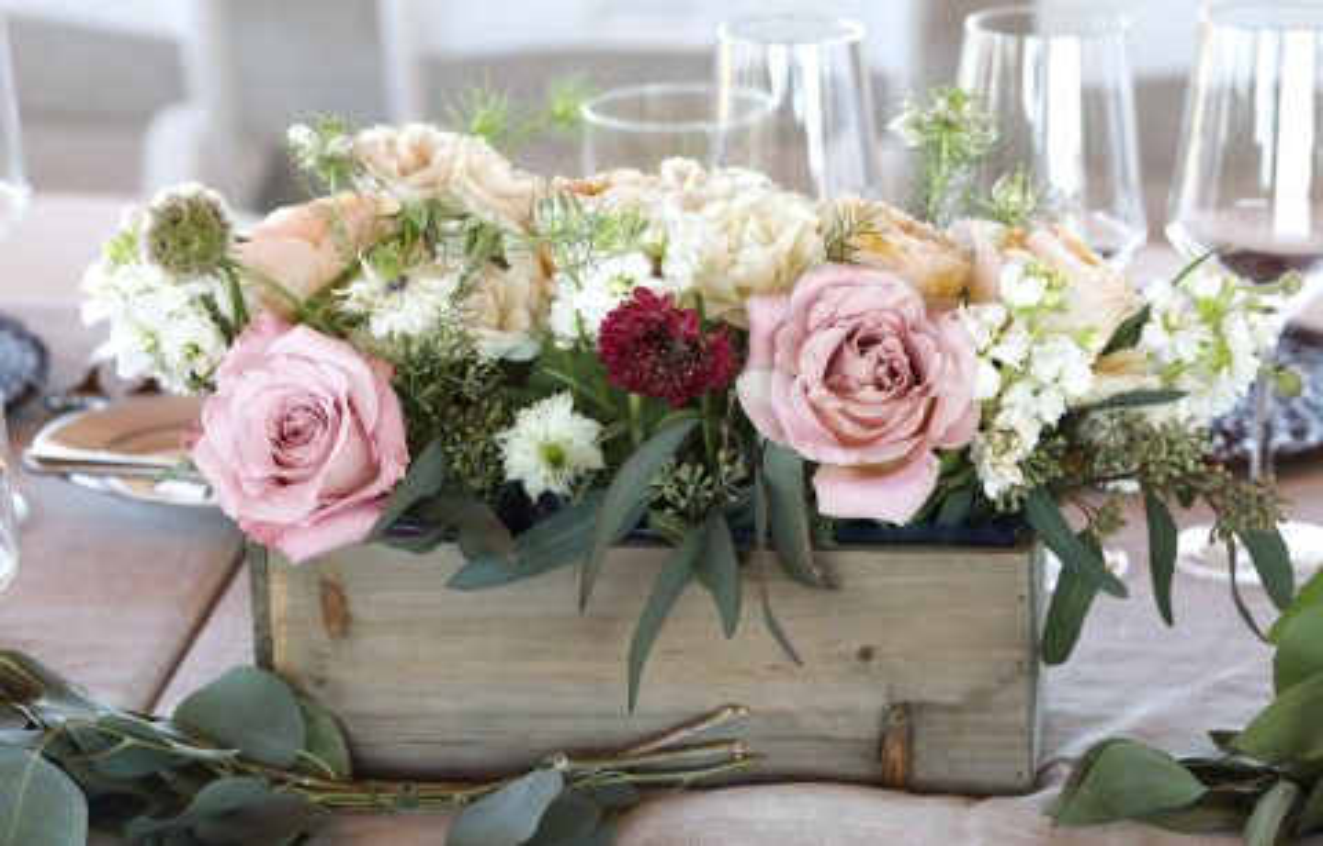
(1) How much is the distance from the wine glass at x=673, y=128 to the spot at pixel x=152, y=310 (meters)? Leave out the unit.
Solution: 0.42
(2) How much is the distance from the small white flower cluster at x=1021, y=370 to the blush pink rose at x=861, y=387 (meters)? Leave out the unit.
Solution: 0.06
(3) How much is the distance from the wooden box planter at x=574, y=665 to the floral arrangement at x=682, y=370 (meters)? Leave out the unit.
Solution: 0.15
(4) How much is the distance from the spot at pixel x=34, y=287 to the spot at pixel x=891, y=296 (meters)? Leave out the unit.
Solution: 0.87
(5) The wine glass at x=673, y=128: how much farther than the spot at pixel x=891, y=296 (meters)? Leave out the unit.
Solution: 0.43
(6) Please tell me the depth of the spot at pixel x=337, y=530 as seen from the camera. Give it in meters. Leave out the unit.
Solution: 1.27
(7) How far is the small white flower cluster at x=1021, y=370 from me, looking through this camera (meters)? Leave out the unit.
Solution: 1.24
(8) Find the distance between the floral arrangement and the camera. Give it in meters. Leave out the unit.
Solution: 1.23
